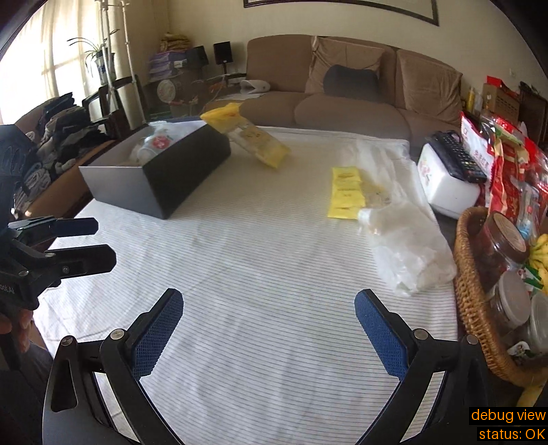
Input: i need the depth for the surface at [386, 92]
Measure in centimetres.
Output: 111.2
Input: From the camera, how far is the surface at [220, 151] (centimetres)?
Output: 49.3
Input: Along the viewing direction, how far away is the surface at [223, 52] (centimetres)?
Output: 136.2
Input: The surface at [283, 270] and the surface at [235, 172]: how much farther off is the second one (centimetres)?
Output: 19.3
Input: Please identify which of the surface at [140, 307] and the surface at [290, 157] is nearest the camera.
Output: surface at [140, 307]
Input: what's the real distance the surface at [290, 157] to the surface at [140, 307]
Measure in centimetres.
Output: 45.6
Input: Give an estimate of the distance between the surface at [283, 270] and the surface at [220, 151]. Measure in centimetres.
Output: 35.7
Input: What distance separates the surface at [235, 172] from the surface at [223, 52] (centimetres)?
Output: 171.3
